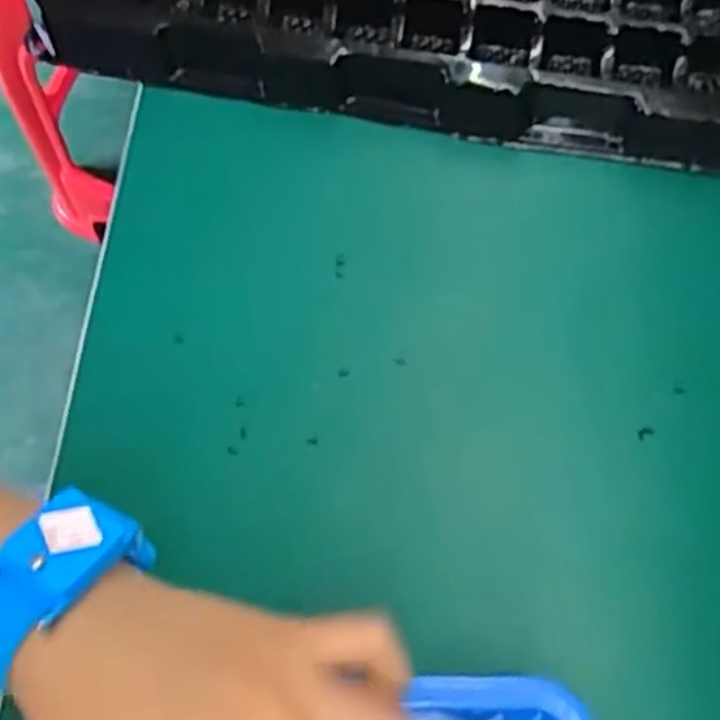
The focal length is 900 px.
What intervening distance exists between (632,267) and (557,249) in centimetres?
3.3

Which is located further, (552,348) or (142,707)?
(552,348)

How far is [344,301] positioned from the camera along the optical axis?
15.40 inches

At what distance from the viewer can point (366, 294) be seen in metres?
0.392

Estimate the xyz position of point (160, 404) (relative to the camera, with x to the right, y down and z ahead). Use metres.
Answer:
(-0.082, 0.018, 0.378)

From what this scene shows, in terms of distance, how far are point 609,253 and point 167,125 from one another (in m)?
0.216

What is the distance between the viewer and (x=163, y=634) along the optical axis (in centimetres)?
27.7

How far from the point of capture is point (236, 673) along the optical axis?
27.1 centimetres

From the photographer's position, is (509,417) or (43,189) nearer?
(509,417)

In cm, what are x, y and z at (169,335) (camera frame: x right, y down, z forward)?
(-8.2, -1.1, 39.3)

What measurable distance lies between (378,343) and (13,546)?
167 mm

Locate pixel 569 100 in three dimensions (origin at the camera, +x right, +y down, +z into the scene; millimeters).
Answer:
(93, -114, 389)

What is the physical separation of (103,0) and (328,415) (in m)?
0.225

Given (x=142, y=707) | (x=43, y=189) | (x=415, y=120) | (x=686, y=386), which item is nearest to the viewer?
(x=142, y=707)

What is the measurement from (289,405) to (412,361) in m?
0.054

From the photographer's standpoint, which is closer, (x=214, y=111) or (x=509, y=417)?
(x=509, y=417)

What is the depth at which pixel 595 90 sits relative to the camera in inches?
15.16

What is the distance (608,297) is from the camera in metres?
0.383

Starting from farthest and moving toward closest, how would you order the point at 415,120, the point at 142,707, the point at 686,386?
1. the point at 415,120
2. the point at 686,386
3. the point at 142,707

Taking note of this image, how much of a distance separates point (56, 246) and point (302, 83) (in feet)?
2.692

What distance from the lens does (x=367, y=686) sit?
0.924 ft

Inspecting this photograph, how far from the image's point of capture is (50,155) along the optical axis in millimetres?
1026

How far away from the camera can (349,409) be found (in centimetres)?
37.7
